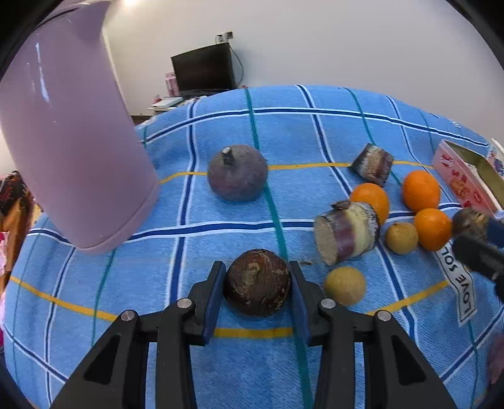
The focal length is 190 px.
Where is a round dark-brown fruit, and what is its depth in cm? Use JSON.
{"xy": [257, 286], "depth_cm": 9.7}
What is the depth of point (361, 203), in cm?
11.6
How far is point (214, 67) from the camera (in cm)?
123.9
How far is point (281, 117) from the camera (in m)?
0.210
